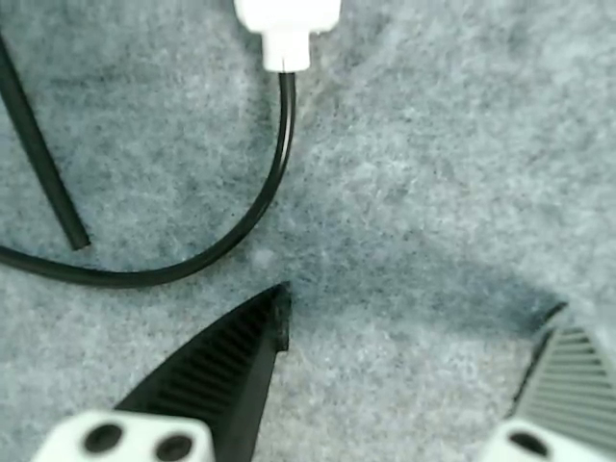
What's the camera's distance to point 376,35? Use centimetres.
~11.2 cm.
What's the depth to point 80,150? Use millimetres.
~127 mm.
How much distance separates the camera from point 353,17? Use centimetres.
~11.2 cm.
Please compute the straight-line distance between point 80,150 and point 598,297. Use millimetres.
~153 mm.
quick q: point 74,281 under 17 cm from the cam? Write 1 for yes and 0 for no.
1
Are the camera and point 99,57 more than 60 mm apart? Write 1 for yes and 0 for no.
1
